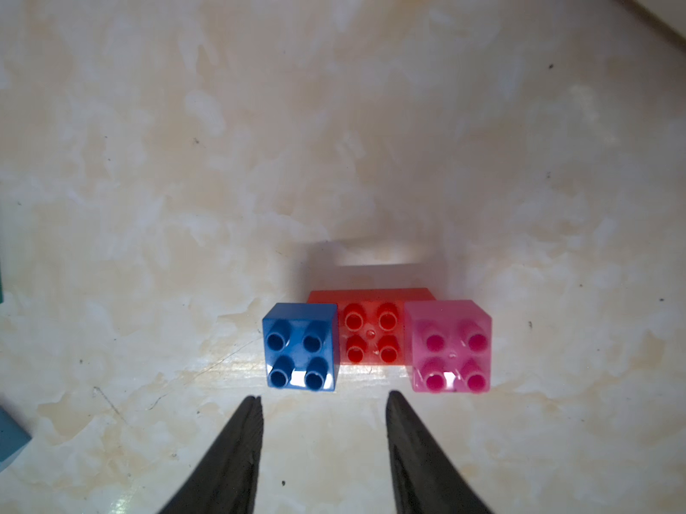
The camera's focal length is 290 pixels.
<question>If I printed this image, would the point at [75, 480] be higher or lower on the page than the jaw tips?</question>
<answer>The point at [75, 480] is lower in the image.</answer>
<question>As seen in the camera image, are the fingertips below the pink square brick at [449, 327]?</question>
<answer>Yes.</answer>
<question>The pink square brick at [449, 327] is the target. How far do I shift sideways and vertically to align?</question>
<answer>About 0.051 metres to the right and 0.007 metres up.</answer>
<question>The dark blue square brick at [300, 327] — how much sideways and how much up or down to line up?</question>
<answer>0.011 metres to the left and 0.002 metres up should do it.</answer>
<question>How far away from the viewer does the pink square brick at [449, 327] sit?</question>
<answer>About 0.120 metres.</answer>
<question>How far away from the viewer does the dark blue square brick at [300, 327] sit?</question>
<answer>The camera is 0.127 metres from the dark blue square brick at [300, 327].</answer>
